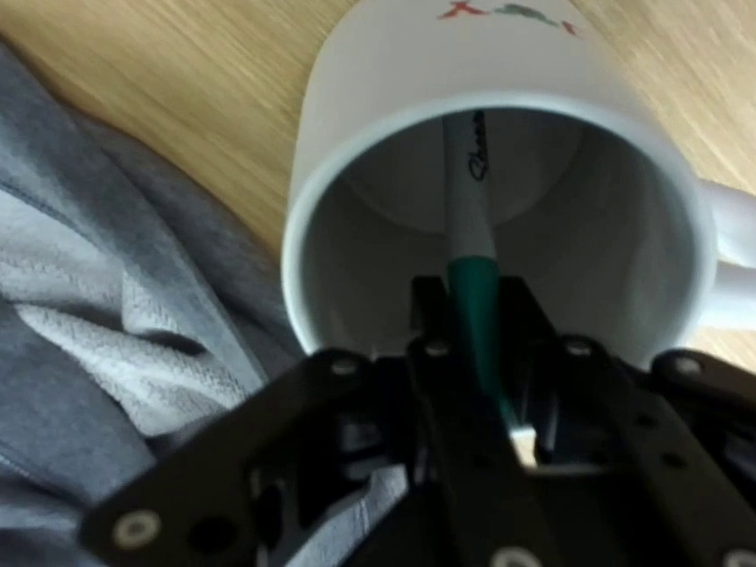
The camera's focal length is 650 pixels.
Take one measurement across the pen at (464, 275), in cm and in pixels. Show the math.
Real size ≈ 1.2 cm
Opposite edges: (447, 278), (498, 272)
Size in pixels = √((498 − 447)² + (278 − 272)²) = 51 px
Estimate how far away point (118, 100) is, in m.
0.219
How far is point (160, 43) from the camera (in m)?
0.209
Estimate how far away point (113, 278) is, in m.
0.252
